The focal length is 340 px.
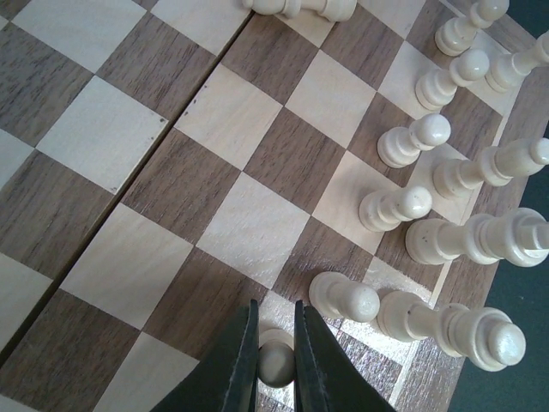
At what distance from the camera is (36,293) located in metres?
0.098

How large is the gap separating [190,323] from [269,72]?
94mm

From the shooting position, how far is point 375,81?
140 mm

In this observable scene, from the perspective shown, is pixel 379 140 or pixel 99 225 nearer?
pixel 99 225

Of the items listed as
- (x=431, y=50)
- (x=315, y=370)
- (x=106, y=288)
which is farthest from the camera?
(x=431, y=50)

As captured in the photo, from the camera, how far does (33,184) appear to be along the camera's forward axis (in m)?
0.102

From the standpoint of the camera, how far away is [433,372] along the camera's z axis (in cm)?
12.9

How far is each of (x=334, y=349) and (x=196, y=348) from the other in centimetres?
5.8

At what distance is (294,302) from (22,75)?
0.115 m

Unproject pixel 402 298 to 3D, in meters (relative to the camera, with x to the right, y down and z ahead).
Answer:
(0.045, 0.032, 0.120)

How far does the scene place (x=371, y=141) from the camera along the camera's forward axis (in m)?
0.136

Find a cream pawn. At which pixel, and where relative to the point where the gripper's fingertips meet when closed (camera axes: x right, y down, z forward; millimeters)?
[277, 365], offset (0, 6, -12)

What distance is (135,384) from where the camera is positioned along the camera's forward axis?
3.98 inches

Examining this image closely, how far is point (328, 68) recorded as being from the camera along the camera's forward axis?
0.443 feet

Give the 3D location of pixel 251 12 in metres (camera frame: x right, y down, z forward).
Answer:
(-0.009, -0.076, 0.130)

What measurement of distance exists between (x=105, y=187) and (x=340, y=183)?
82 mm

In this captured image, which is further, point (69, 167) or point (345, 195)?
point (345, 195)

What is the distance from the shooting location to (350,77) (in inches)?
5.40
